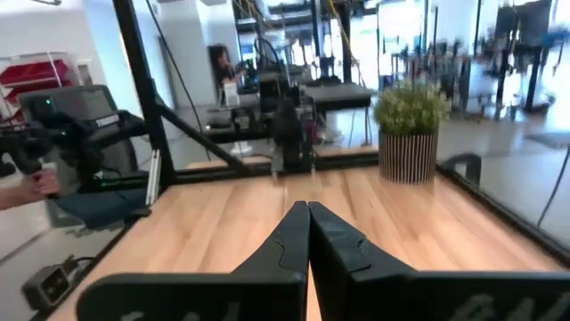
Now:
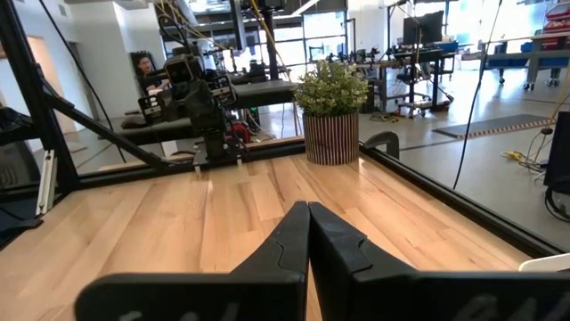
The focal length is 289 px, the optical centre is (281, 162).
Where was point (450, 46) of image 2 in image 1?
[557, 35]
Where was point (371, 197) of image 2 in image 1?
[446, 225]
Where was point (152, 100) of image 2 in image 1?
[242, 111]
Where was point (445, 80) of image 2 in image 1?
[547, 75]
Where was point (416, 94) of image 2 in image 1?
[505, 93]
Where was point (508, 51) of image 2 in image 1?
out of view
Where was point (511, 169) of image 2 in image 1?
out of view
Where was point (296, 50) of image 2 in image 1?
[368, 42]
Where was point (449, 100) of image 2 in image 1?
[549, 102]
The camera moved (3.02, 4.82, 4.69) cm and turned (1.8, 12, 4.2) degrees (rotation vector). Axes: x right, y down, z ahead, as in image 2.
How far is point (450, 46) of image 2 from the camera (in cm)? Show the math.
In image 1: (557, 35)
Lens distortion: small
Corrected for the turn = (557, 35) rotated by (-1.8, -12, -4.2) degrees = (449, 49)
Shift in y = 49 - 46 = 3 px, too small to triangulate
Depth ≈ 461.6 cm
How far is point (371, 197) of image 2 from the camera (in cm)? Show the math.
In image 1: (446, 225)
Lens distortion: small
Corrected for the turn = (446, 225) rotated by (-1.8, -12, -4.2) degrees = (378, 219)
Shift in y = 219 - 197 = 22 px
Pixels from centre = 219 - 162 = 57 px
Depth = (focal length * move down - pixels from centre * move ahead) / shift = (289 * 4.82 - 57 * 4.69) / 22 = (1392.98 - 267.33) / 22 = 1125.65 / 22 = 51.2 cm
